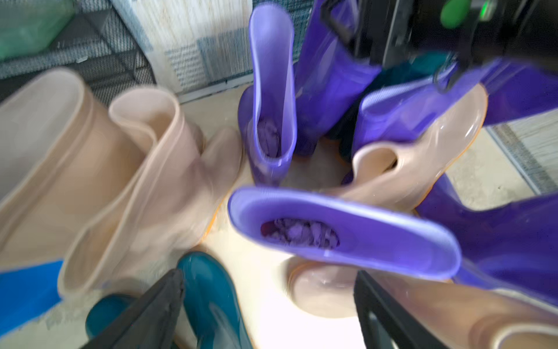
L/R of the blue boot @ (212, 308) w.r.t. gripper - left
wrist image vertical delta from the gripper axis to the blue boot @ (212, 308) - 23.3 centimetres down
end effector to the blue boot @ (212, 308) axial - 11.9 centimetres
